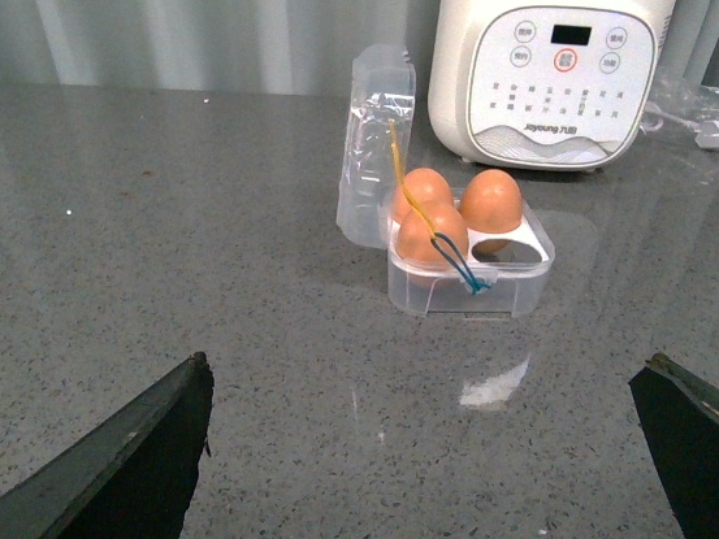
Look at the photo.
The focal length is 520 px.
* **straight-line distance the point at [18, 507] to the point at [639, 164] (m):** 0.607
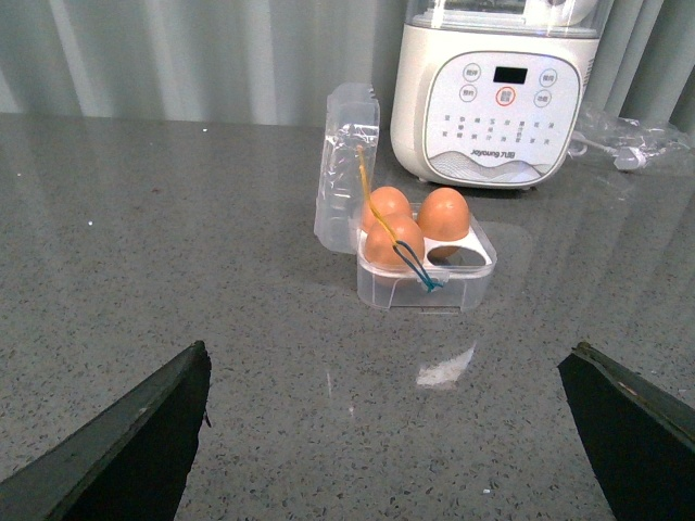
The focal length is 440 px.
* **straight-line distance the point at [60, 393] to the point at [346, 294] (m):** 0.190
